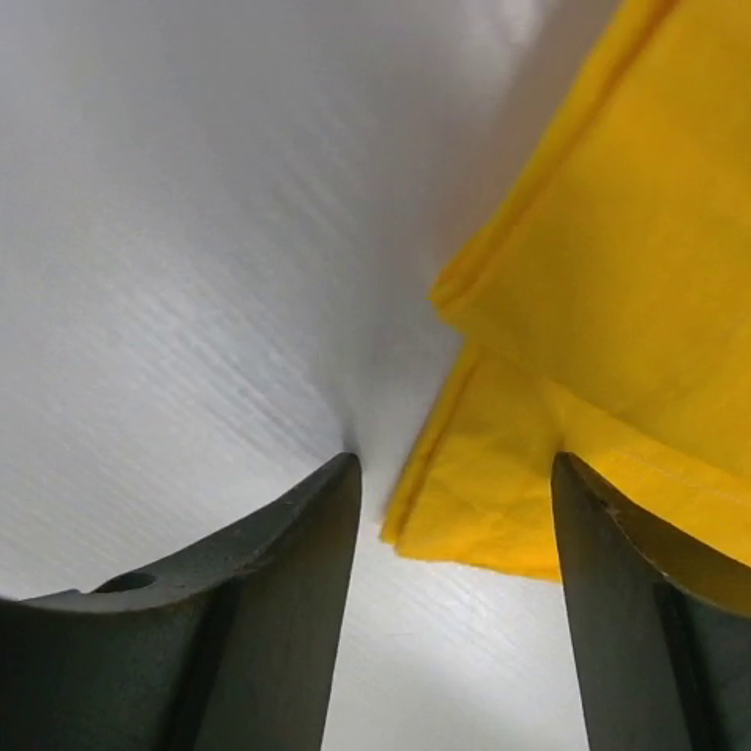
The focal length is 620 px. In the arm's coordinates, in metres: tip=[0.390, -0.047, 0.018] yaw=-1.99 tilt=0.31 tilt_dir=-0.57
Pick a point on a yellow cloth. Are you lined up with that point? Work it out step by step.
Yellow cloth: pixel (711, 301)
Going straight down, the gripper lands at: (453, 461)
Error right in the image ≈ 0.055 m
Error up in the image ≈ 0.043 m
Image right, in the arm's axes = (cos(yaw), sin(yaw)) = (cos(-1.99), sin(-1.99)) = (-0.407, -0.913)
Image up, in the arm's axes = (-sin(yaw), cos(yaw)) = (0.913, -0.407)
Move = error right · image right + error up · image up = 0.055 · (-0.407, -0.913) + 0.043 · (0.913, -0.407) = (0.017, -0.068) m
Target = tip + move = (0.390, -0.047) + (0.017, -0.068) = (0.407, -0.115) m
Distance to move = √(0.017² + (-0.068)²) = 0.070 m
Lined up (within 0.02 m)? 0.070 ≥ 0.02, so no
